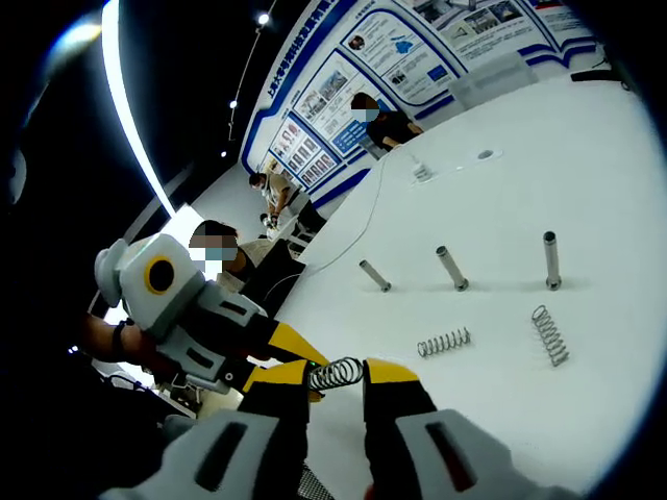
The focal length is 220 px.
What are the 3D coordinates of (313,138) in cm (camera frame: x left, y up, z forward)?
(35.2, 173.3, 281.2)

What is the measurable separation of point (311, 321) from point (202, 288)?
27.9 cm

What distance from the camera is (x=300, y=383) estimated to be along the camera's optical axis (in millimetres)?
80

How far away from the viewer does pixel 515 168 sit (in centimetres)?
25.2

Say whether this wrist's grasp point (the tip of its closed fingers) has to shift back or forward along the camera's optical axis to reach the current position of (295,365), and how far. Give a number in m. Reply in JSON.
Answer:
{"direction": "back", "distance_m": 0.030}

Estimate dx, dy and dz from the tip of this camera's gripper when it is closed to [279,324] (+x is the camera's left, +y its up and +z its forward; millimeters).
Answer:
(45, 15, 21)

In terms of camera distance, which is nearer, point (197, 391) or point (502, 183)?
point (502, 183)

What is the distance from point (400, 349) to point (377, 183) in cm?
68.9

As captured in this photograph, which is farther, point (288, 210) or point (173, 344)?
point (288, 210)

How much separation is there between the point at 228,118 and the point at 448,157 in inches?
163.00

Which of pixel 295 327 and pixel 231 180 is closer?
pixel 295 327

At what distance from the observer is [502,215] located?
0.227 m

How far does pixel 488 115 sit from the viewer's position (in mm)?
480

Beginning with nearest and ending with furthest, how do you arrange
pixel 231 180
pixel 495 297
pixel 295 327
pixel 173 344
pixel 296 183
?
pixel 173 344, pixel 495 297, pixel 295 327, pixel 296 183, pixel 231 180

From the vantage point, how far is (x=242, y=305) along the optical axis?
157 millimetres

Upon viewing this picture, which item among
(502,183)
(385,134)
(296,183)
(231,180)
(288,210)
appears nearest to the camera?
(502,183)

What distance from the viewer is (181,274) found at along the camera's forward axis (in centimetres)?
13.4

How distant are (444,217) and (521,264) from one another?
17.9 centimetres

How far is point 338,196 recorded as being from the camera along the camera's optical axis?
356.6 cm

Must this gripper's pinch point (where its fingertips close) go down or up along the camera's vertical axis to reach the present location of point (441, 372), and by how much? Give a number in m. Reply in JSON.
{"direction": "down", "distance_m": 0.041}

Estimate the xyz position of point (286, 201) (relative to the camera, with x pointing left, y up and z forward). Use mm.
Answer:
(609, 670, 2485)

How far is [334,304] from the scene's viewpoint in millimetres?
396

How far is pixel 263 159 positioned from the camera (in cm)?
391.7

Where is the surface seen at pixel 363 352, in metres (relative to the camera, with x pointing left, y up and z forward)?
(-0.032, -0.118, 0.255)

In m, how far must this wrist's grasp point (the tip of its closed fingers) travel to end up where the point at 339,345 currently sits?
0.187

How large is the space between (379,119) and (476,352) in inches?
79.00

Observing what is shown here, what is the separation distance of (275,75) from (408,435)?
3.355 metres
